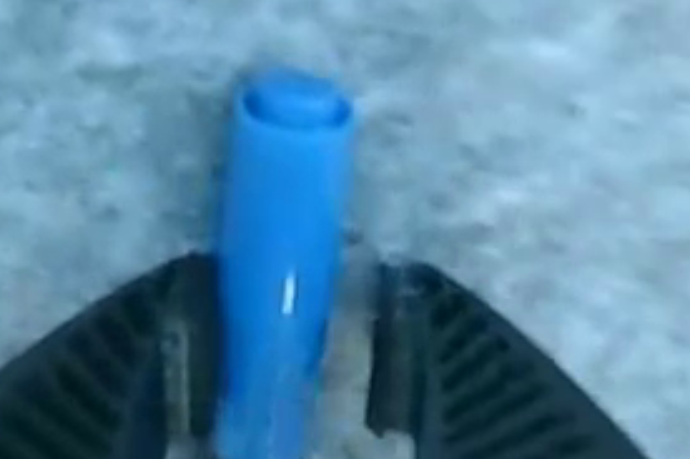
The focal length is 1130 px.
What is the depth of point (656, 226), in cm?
12.2
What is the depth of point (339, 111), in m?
0.11
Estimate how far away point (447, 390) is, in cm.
10.2
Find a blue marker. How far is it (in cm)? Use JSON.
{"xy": [282, 216], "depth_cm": 11.6}
